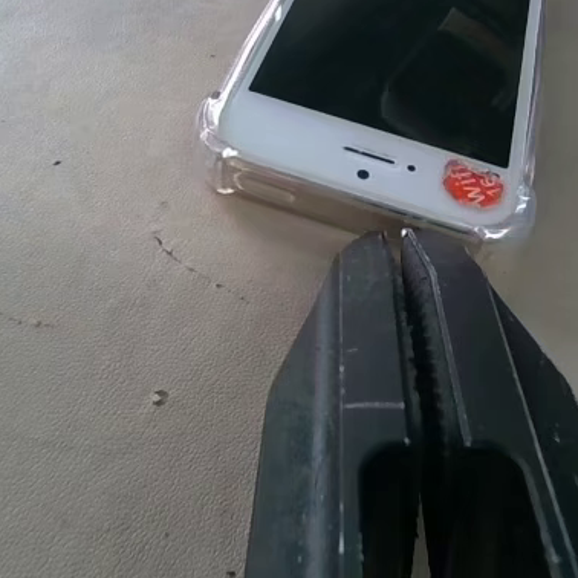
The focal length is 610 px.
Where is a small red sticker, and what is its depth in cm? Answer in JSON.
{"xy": [473, 187], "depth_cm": 10.3}
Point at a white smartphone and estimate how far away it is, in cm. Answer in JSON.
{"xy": [386, 84], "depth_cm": 12.1}
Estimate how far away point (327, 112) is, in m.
0.108
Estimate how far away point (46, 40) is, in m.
0.126
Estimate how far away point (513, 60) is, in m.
0.130
